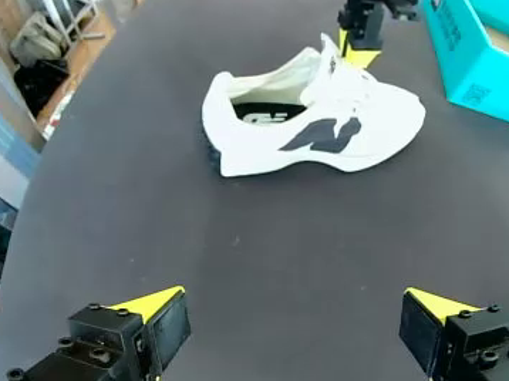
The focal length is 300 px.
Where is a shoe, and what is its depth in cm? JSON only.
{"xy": [319, 108], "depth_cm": 29.7}
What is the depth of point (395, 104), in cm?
36.1
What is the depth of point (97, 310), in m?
0.071
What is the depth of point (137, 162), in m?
0.359
